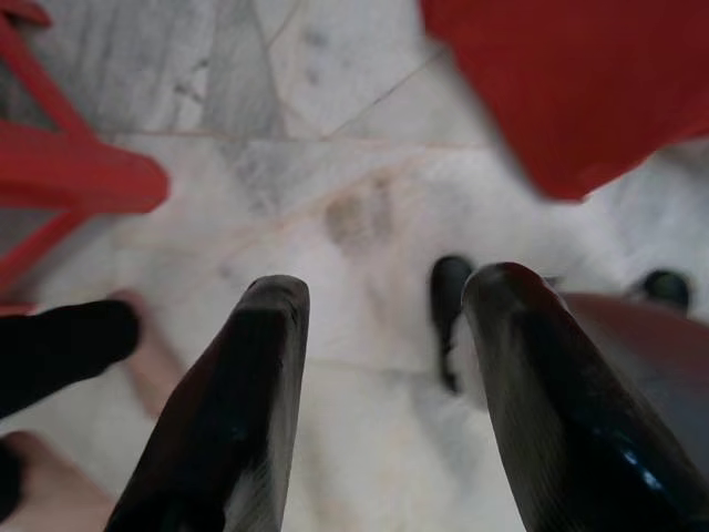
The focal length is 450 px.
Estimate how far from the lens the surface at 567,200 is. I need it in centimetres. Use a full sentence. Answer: The depth of the surface at 567,200 is 57.5 cm.
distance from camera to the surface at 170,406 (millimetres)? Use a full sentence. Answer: In camera coordinates, the surface at 170,406 has a depth of 62 mm.
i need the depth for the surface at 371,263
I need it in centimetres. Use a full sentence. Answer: The surface at 371,263 is at a depth of 61.8 cm.
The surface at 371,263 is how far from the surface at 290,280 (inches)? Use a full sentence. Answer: The distance of the surface at 290,280 from the surface at 371,263 is about 20.6 in.
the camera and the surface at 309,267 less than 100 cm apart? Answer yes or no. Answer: Yes
